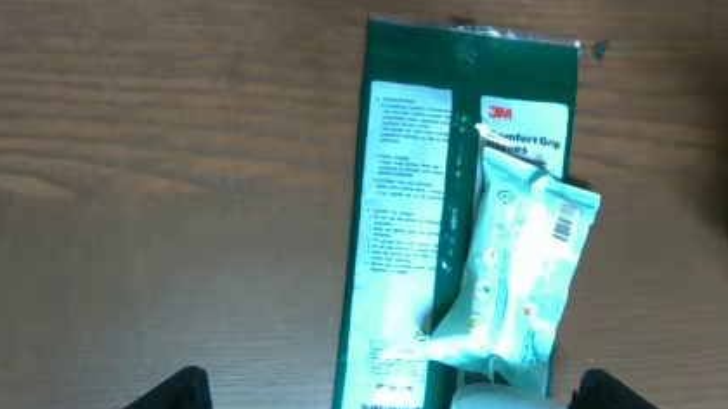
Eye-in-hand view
With the camera held level facing south, which way from centre lies the packet seen at (493, 338), west or east?
west

If the packet seen at (493, 338) were moved across to the opposite side of the gripper, which way would it go in the image, right or left?
left

In the camera's view, would moving the gripper a little to the right bring it sideways nearer to the green package seen at (455, 77)?
yes

